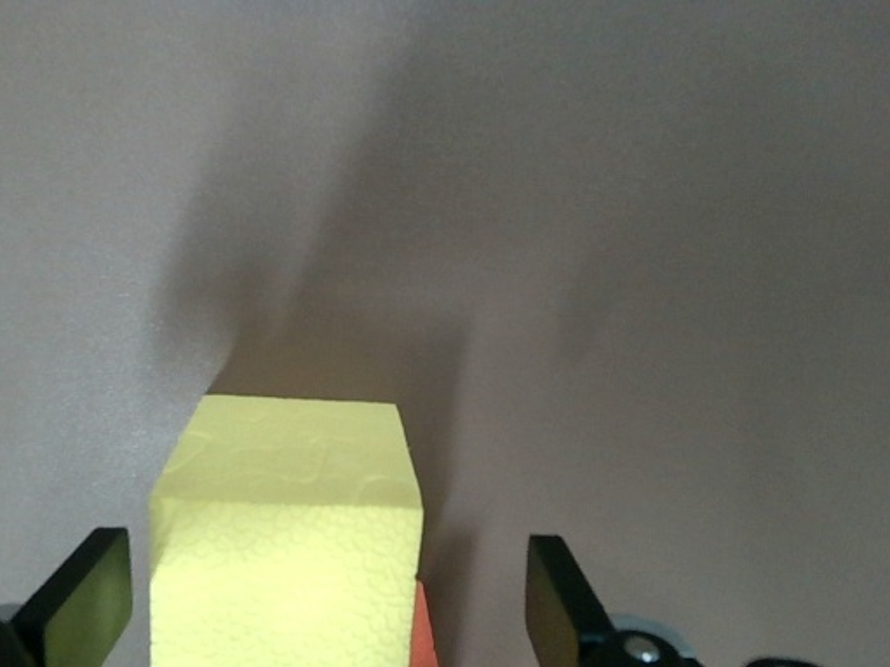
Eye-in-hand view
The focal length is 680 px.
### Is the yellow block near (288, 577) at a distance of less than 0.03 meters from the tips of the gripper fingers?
yes

